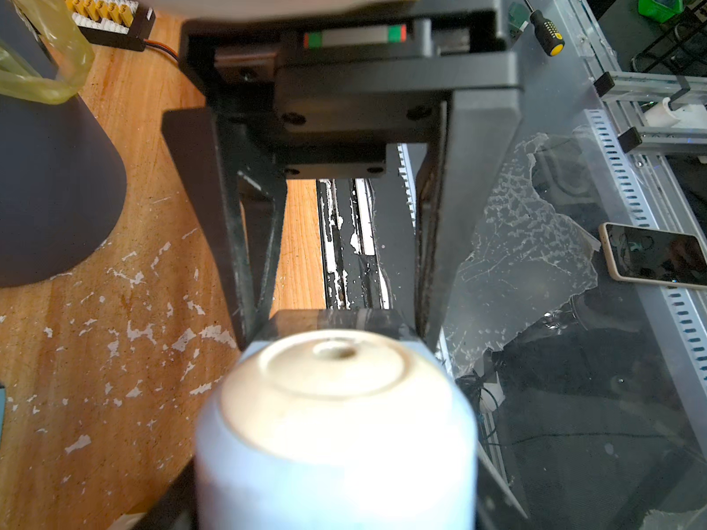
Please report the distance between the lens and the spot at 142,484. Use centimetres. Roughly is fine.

Depth: 25 centimetres.

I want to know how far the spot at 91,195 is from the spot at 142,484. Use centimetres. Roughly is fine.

They're about 25 centimetres apart.

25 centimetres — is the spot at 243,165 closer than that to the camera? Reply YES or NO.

YES

